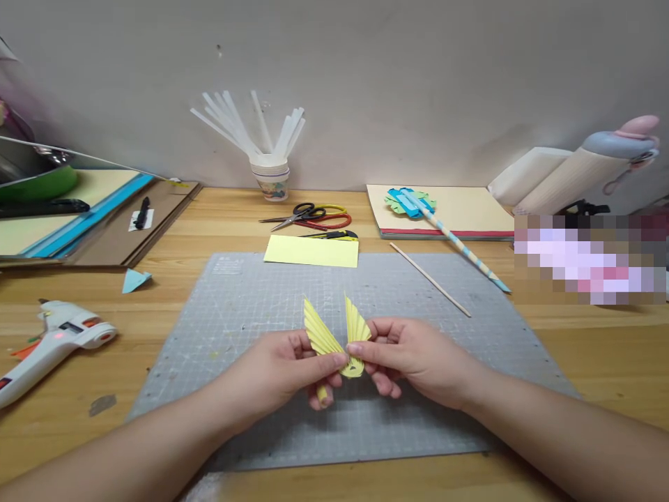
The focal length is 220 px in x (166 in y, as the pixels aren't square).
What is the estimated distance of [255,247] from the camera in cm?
37.2

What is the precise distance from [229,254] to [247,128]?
0.972 ft

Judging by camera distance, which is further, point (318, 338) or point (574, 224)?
point (574, 224)

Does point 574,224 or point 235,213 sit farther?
point 574,224

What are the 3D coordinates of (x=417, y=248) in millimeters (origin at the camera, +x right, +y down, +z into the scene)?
(147, -6, 392)

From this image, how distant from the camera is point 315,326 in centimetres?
21.6

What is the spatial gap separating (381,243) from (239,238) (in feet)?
0.823

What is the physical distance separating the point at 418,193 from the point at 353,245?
0.224 m

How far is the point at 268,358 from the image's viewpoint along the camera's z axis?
18.2 cm

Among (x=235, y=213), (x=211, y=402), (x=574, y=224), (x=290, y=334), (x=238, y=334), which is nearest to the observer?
(x=211, y=402)

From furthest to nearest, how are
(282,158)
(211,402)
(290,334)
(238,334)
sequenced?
(282,158)
(238,334)
(290,334)
(211,402)

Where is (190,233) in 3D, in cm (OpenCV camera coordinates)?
(-25.5, -4.2, 39.2)

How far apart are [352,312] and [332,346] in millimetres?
44

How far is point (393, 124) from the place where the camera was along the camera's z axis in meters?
0.400

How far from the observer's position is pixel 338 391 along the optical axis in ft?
0.744

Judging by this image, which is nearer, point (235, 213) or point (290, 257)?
point (290, 257)

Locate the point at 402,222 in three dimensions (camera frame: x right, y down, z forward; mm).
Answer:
(128, -72, 420)

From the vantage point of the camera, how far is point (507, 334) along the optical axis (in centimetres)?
28.2

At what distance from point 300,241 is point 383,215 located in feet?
0.607

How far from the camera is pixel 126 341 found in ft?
0.830

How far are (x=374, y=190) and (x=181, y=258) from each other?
0.416 metres

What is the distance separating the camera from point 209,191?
1.633 feet

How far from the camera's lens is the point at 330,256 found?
0.356 m
